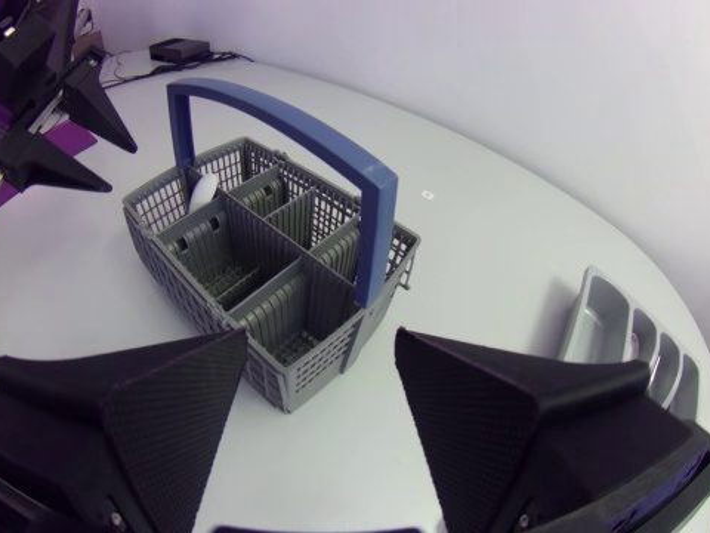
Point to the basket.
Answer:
(259, 259)

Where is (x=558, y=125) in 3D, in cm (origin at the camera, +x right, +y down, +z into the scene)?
(41.1, -27.0, 53.6)

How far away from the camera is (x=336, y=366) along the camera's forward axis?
268 mm

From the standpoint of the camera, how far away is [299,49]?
2.481 feet

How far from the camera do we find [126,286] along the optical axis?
0.318 metres

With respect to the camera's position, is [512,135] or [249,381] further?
[512,135]

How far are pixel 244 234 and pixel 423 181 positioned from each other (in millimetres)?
339

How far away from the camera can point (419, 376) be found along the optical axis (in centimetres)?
9.4

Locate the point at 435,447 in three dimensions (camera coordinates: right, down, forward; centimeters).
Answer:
(2.3, 5.0, 8.1)

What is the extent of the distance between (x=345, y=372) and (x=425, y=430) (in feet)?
0.715

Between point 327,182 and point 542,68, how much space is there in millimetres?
527

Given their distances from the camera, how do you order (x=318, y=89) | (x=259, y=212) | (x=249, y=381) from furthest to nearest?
(x=318, y=89) > (x=259, y=212) > (x=249, y=381)

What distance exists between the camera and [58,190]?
399mm

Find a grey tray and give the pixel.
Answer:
(620, 333)

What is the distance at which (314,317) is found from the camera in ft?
0.886

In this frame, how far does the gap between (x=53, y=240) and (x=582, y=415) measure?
21.70 inches

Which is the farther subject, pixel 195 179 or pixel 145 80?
pixel 145 80

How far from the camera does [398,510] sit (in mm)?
226

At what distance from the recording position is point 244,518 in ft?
0.664
